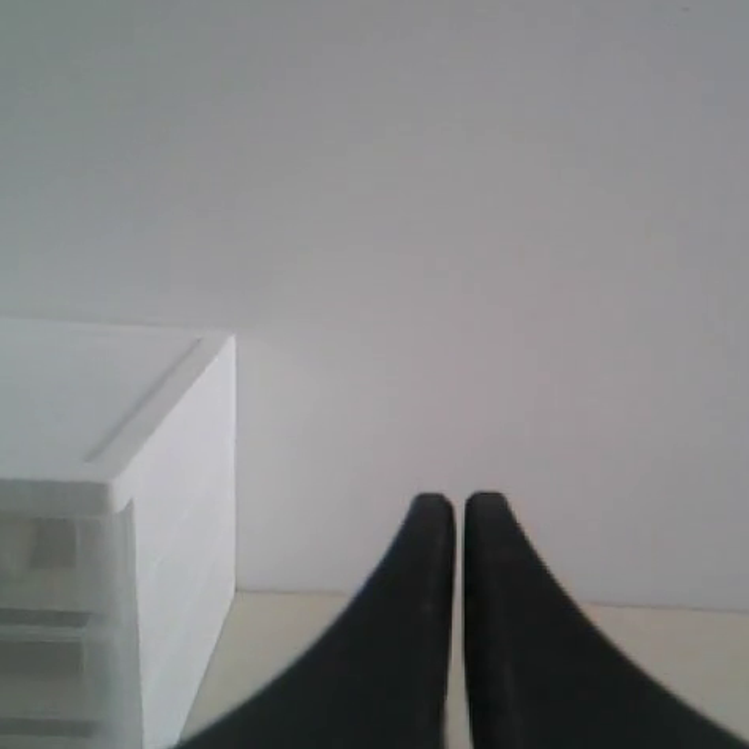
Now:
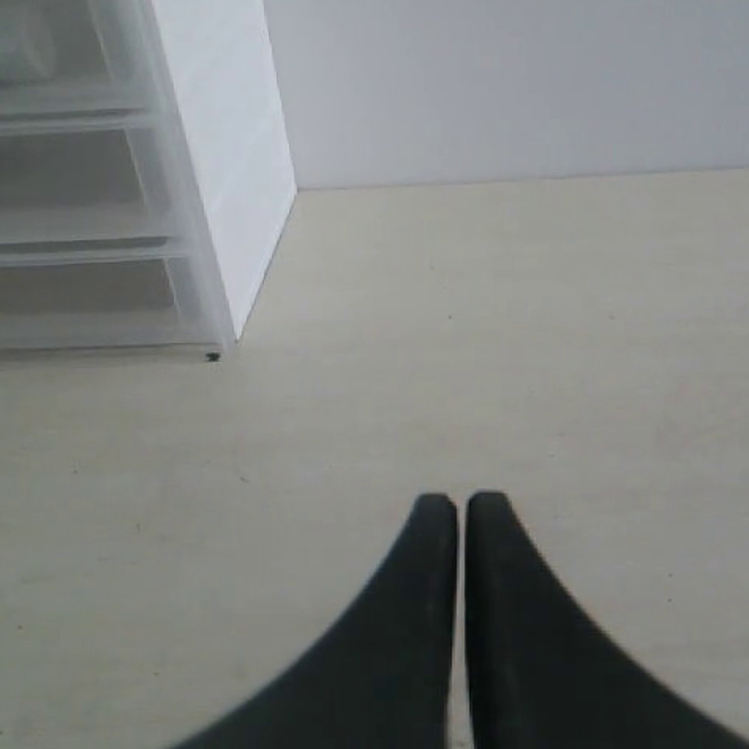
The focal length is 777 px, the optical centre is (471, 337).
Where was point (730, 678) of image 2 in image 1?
out of view
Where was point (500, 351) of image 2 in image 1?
out of view
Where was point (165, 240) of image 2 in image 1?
[94, 729]
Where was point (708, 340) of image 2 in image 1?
out of view
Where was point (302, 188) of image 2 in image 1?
[241, 590]
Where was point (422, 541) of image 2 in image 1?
on the gripper
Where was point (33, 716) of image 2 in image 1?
out of view
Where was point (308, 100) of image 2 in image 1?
[262, 512]
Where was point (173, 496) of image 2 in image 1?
out of view
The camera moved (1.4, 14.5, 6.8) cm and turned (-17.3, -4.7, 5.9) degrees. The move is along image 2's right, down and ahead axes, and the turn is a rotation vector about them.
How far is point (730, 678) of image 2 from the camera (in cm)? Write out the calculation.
Match in image 1: out of view, so can't triangulate
Depth ≈ 28.3 cm
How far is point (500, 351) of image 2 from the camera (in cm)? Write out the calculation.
Match in image 1: out of view, so can't triangulate
Depth ≈ 46.0 cm
